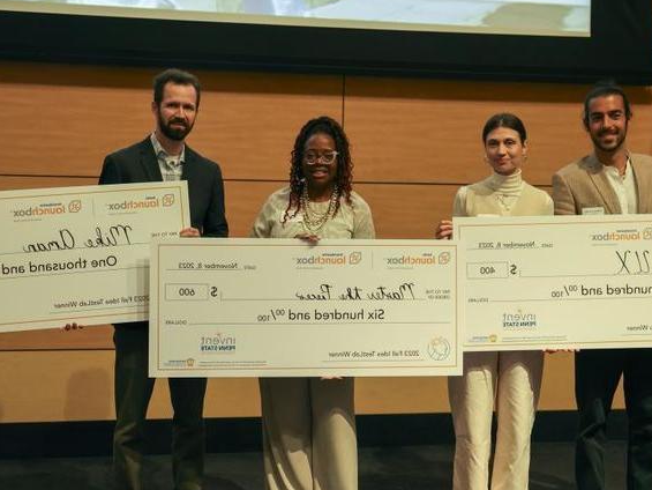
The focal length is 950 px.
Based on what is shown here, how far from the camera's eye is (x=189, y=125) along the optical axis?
328cm

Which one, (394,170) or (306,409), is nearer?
(306,409)

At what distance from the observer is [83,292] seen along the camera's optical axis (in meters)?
3.19

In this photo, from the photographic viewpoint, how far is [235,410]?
4.71 meters

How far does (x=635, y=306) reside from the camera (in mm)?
3344

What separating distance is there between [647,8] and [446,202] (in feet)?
4.72

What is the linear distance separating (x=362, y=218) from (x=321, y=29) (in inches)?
64.2

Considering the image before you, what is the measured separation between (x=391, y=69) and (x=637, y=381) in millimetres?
1959

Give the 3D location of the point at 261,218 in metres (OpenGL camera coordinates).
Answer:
(-0.22, 0.09, -3.30)

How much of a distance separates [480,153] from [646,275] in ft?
5.45

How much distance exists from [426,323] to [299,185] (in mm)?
634

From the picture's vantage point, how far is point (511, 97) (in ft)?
15.9

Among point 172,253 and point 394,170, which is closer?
point 172,253

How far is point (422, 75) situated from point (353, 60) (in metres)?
0.36

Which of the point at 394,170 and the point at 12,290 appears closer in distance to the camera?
the point at 12,290

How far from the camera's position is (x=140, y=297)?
126 inches

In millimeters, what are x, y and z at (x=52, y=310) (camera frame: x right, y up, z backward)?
(-918, -219, -3184)

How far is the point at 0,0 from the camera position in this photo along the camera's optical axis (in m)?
4.25

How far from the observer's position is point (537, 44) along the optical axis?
15.7 ft

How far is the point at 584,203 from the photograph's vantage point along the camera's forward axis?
11.3 feet

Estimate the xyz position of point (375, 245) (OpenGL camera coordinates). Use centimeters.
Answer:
(16, 0, -313)
